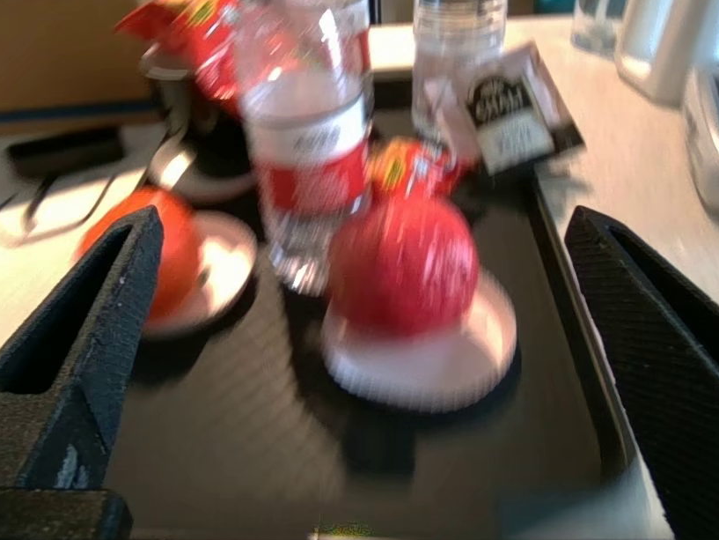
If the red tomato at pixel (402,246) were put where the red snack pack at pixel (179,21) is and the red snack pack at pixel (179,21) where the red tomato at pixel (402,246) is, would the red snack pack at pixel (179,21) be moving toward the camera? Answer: Yes
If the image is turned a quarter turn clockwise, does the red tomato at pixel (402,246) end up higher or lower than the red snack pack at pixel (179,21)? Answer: Lower
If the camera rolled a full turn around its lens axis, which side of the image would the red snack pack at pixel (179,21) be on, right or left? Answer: Left
